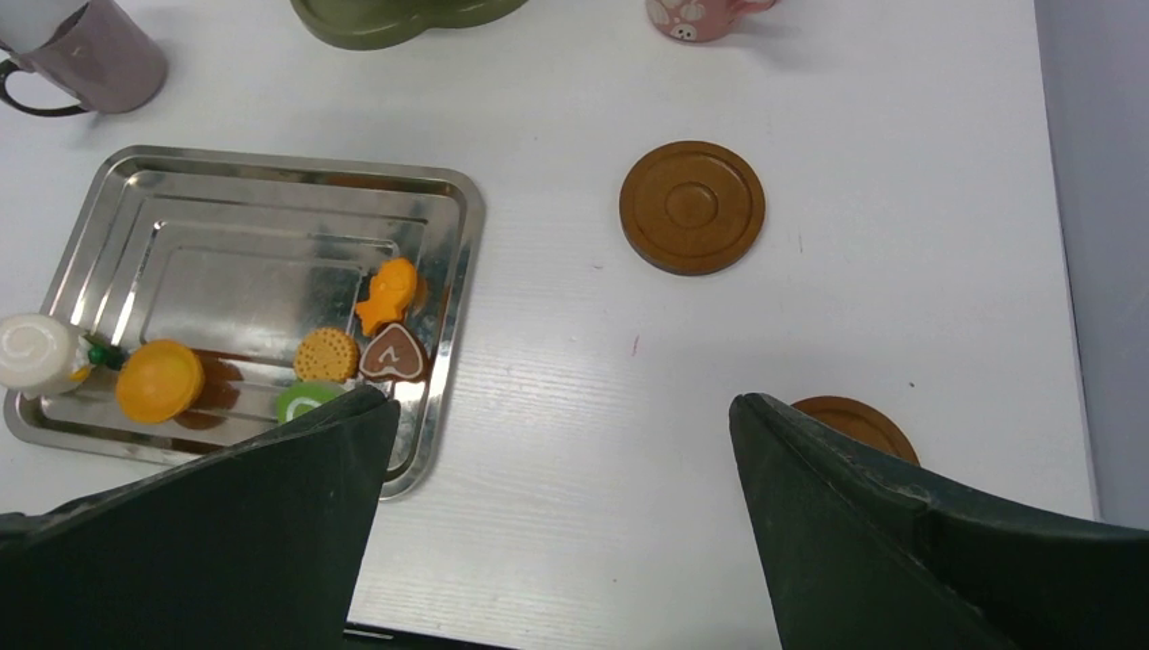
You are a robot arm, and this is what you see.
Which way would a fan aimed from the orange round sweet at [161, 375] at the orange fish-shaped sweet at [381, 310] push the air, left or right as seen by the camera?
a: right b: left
a
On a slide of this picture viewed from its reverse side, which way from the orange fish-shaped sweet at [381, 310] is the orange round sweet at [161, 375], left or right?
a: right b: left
a
